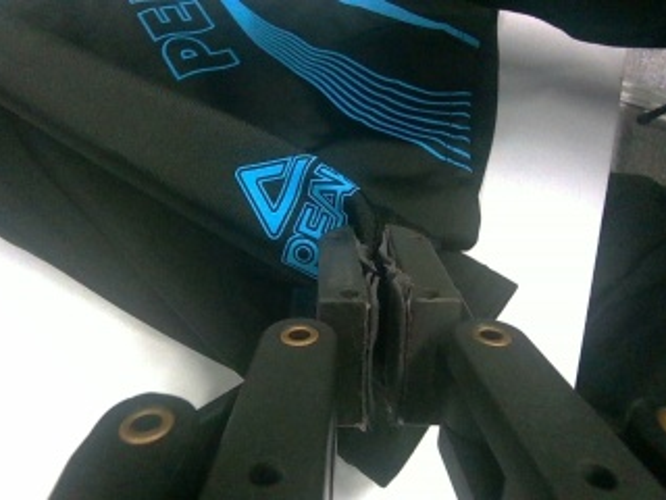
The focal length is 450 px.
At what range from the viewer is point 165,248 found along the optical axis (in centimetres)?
19.0

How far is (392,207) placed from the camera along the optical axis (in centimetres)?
20.2

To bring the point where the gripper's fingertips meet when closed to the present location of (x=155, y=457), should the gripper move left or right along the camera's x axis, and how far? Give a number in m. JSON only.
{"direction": "left", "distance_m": 0.029}

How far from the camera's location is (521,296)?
0.202 m

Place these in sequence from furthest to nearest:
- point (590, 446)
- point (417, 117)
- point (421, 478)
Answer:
1. point (417, 117)
2. point (421, 478)
3. point (590, 446)

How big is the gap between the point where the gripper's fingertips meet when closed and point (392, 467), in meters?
0.085

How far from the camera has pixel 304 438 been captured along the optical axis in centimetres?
5.3

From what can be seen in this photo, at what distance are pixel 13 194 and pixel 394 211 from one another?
172 mm

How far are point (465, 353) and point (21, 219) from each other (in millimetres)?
209

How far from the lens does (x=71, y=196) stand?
0.199 metres

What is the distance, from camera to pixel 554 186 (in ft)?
0.759

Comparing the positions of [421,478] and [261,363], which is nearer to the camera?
[261,363]

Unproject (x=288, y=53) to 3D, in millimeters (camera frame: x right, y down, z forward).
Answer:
(-26, -114, 261)

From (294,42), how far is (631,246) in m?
0.234

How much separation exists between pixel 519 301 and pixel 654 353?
0.269ft

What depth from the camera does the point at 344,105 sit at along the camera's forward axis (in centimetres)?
23.9

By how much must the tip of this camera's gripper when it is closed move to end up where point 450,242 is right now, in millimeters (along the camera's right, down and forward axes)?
(44, -11, 88)

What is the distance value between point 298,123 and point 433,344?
0.176 metres

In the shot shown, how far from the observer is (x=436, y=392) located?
0.080m

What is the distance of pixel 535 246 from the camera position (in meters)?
0.215

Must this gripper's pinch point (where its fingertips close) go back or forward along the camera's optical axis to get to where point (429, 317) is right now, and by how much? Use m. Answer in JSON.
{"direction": "back", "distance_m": 0.036}

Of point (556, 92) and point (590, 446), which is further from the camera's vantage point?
point (556, 92)

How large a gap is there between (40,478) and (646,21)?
0.315 meters

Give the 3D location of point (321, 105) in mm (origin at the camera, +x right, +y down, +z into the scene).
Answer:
(-6, -76, 238)

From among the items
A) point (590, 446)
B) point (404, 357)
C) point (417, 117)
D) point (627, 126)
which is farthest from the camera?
point (627, 126)

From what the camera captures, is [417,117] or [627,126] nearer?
[417,117]

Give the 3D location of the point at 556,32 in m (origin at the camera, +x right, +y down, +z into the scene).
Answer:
(0.142, -0.138, 0.286)
